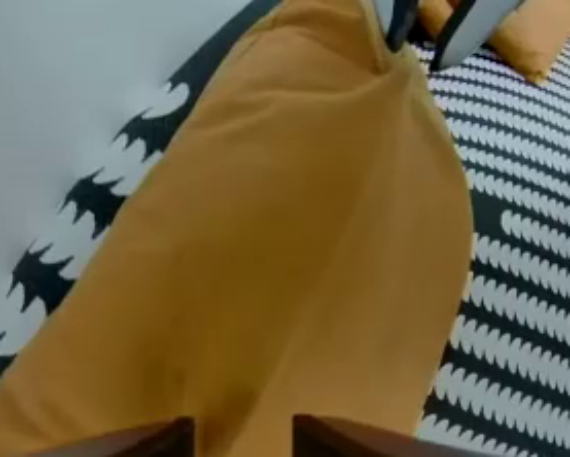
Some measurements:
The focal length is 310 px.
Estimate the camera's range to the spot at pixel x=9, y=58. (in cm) roughly 13.7 centimetres
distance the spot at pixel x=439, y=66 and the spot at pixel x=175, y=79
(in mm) roughly 214 millimetres
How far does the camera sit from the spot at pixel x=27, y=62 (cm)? roughly 14.9 centimetres
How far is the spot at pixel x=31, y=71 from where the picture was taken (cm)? roughly 15.3 centimetres
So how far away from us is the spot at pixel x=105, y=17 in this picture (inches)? roughly 7.4 inches
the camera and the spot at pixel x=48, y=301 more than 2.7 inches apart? yep
